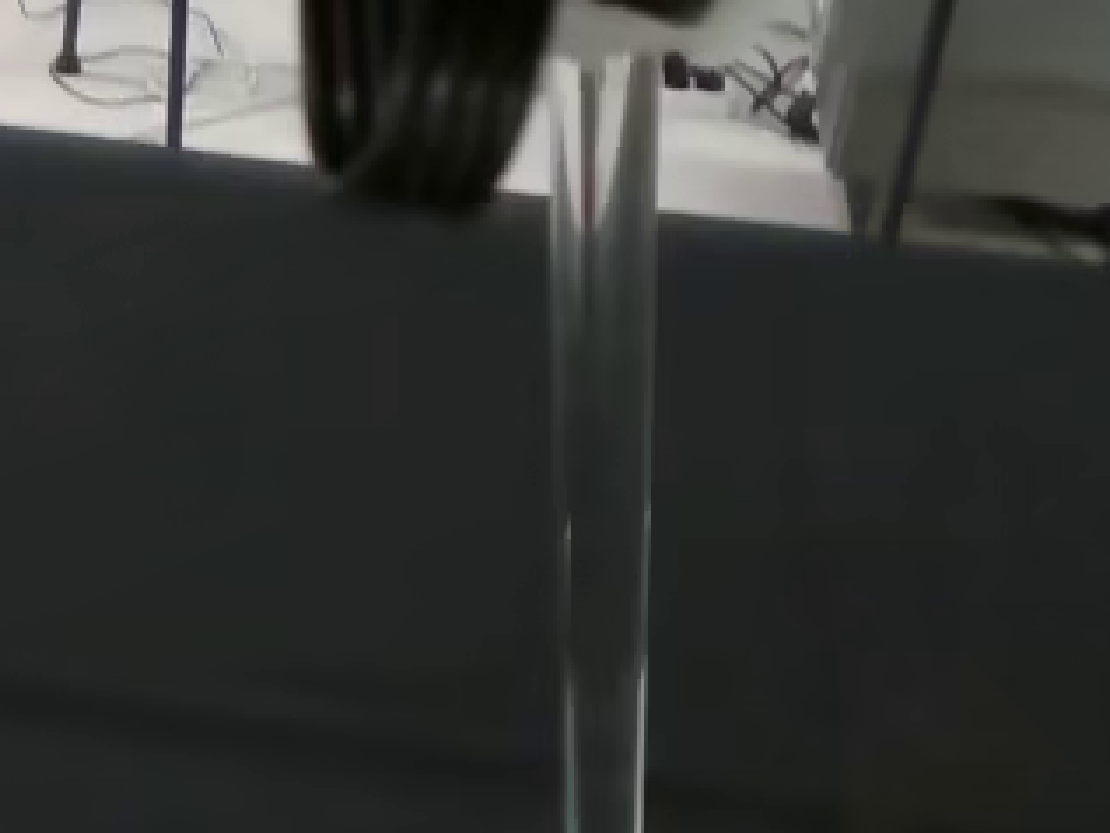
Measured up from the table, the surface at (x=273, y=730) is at 0 cm.
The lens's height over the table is 40 cm.
